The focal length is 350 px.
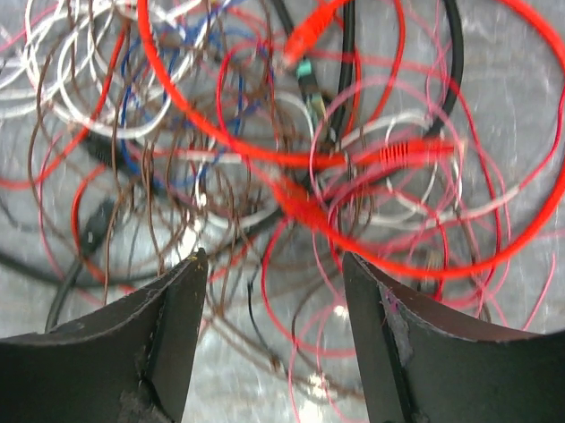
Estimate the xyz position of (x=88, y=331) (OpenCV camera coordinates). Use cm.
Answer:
(-4.0, 2.5, 7.1)

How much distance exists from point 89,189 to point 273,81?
133 millimetres

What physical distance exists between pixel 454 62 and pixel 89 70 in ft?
0.72

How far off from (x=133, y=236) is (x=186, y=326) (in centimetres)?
12.0

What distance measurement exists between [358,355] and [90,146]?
0.19 m

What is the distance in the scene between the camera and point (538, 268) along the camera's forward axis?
0.682 ft

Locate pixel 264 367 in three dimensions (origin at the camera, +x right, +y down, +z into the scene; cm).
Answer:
(-1.1, 9.6, 21.5)

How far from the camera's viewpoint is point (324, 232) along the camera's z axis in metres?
0.18

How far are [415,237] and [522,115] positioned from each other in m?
0.10

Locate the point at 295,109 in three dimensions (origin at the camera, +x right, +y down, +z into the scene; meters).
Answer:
(0.008, -0.061, 0.210)

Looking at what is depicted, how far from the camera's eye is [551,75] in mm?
209

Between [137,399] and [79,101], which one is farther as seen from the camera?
[79,101]

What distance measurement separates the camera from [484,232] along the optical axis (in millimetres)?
208

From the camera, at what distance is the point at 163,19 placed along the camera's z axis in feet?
0.69

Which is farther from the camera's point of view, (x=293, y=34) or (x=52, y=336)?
(x=293, y=34)

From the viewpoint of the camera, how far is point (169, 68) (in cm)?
21.0

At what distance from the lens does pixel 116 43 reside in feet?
0.69

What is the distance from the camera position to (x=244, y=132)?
212mm

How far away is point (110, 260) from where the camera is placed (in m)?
0.22

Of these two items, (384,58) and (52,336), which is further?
(384,58)

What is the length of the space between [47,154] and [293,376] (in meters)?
0.21
